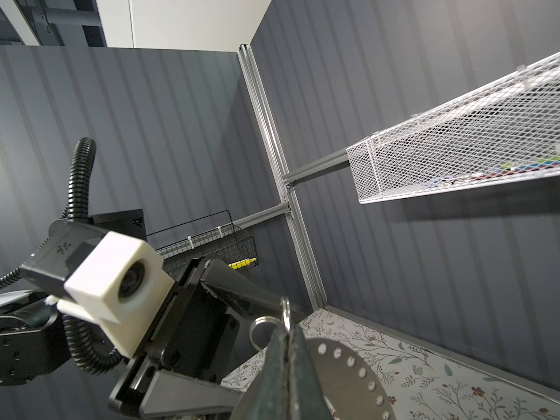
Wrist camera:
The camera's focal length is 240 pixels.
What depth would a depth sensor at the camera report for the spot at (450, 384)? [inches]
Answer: 17.1in
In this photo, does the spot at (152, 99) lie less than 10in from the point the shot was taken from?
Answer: no
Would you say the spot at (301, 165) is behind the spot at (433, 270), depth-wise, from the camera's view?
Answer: yes
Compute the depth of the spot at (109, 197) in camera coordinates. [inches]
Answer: 25.7in
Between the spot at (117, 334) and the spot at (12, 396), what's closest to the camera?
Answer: the spot at (117, 334)
